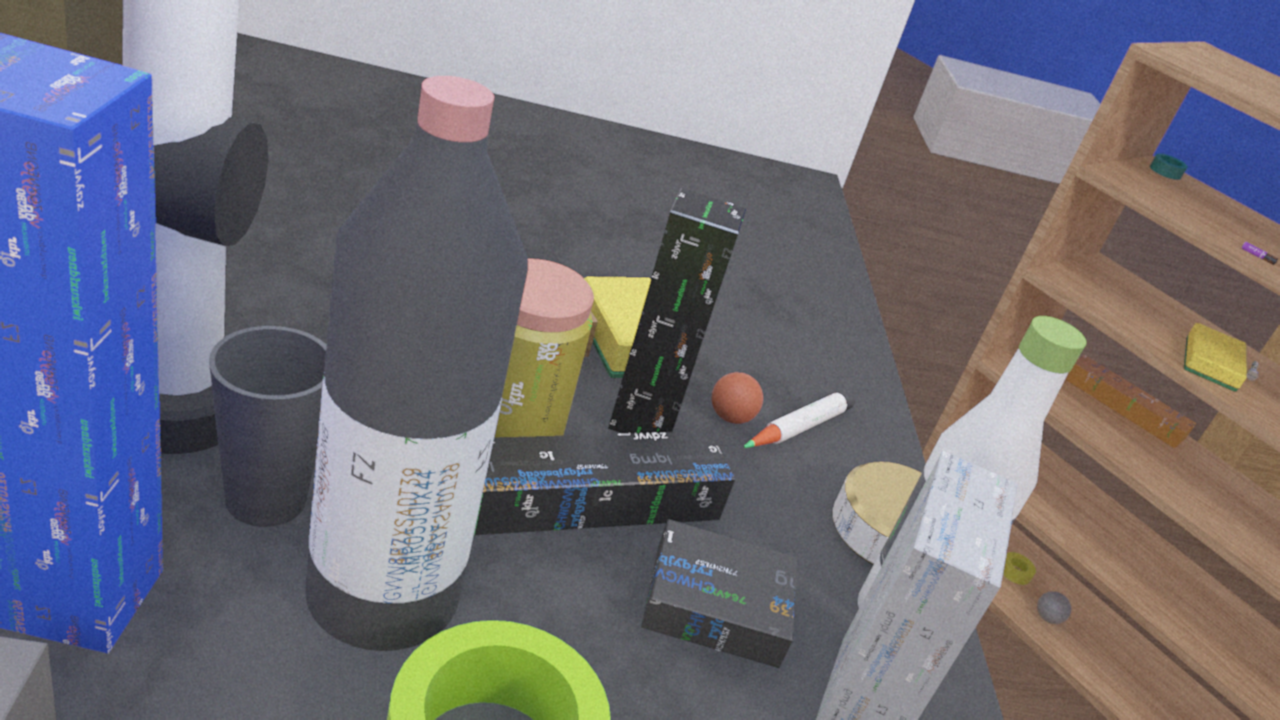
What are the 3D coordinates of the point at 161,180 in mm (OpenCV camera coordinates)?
(-255, -96, 570)

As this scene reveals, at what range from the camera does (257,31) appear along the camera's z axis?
3.986 feet

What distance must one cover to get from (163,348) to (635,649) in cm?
33.5

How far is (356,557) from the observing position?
21.62 inches

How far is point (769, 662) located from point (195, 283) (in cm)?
40.7

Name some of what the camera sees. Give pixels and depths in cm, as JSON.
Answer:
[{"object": "bottle", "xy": [413, 379], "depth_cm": 48.2}, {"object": "marker", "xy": [804, 418], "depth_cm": 83.8}]

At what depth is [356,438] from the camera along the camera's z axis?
1.665 feet

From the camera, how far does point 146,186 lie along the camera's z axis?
45.4 centimetres

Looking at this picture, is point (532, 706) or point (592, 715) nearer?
point (592, 715)

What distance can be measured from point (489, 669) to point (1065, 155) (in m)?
3.41

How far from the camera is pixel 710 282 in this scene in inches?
27.98

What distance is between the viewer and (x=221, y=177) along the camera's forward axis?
572mm

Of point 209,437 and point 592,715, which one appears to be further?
point 209,437

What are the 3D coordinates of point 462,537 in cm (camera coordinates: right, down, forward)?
(-9.5, 9.5, 56.9)

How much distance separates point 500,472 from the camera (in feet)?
2.19

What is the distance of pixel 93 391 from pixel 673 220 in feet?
1.19

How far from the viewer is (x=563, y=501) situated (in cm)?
68.0

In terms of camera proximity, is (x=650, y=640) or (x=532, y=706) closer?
(x=532, y=706)
